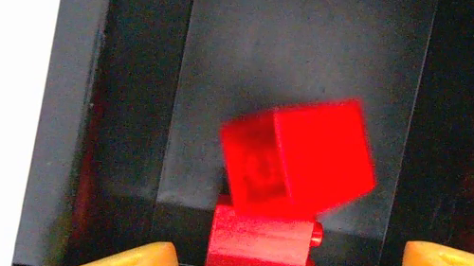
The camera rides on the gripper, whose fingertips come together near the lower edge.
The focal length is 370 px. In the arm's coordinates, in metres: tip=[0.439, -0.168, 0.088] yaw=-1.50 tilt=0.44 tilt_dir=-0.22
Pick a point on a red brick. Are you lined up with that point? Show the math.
Red brick: at (296, 154)
Spot straight below the gripper: (272, 211)
Gap right in the picture ≈ 0.006 m
Gap up in the picture ≈ 0.024 m
Picture right, in the arm's axes = (cos(yaw), sin(yaw)) = (cos(-1.50), sin(-1.50)) = (0.071, -0.997)
Picture up, in the arm's axes = (-sin(yaw), cos(yaw)) = (0.997, 0.071)
Move = gap right × picture right + gap up × picture up = 0.006 × (0.071, -0.997) + 0.024 × (0.997, 0.071) = (0.024, -0.004) m
New position = tip + move = (0.439, -0.168) + (0.024, -0.004) = (0.463, -0.172) m
Distance to move = √(0.024² + (-0.004)²) = 0.024 m
Lined up (within 0.02 m)? 0.024 ≥ 0.02, so no
